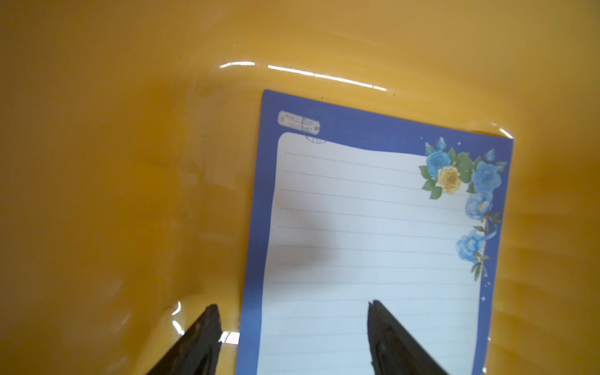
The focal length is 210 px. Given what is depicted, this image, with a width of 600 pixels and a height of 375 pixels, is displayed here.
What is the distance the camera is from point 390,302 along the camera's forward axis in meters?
0.126

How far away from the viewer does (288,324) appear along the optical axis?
4.39 inches

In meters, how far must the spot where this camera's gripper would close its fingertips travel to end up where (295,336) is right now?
0.028

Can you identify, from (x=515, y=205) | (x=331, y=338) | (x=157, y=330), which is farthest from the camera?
(x=515, y=205)

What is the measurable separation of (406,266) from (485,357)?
9.4 cm

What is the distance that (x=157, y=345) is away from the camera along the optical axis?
0.322ft

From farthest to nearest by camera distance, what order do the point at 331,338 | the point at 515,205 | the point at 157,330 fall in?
the point at 515,205 > the point at 331,338 > the point at 157,330

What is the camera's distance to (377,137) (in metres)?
0.118

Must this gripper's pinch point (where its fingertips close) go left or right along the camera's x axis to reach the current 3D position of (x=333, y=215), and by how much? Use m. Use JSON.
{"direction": "right", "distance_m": 0.021}

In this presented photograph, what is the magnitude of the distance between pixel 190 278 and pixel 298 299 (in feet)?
0.182

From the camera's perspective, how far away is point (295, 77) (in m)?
0.104

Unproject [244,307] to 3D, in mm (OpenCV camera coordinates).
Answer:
(-26, 55, 107)

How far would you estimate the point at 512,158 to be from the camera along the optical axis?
13.9 centimetres

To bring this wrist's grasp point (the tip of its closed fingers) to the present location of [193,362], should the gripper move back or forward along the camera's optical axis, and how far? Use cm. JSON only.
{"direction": "back", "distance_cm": 2.7}

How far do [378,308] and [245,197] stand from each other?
0.074 m

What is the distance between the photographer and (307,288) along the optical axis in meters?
0.113

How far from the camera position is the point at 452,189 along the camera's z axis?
5.18 inches

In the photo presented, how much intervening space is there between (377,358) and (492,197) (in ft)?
0.413

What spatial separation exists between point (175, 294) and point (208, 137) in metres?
0.072

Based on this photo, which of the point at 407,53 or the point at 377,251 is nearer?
the point at 407,53

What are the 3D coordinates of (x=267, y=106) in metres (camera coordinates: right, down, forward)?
(-0.013, -0.039, 0.103)

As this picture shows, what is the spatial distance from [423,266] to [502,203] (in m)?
0.069

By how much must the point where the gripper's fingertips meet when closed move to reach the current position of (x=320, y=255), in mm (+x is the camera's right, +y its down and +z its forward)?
(14, -18, 19)

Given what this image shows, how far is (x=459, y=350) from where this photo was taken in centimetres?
14.0

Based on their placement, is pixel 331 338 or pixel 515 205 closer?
pixel 331 338

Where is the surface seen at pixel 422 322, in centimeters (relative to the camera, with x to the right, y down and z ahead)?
(8.0, 7.7, 13.2)
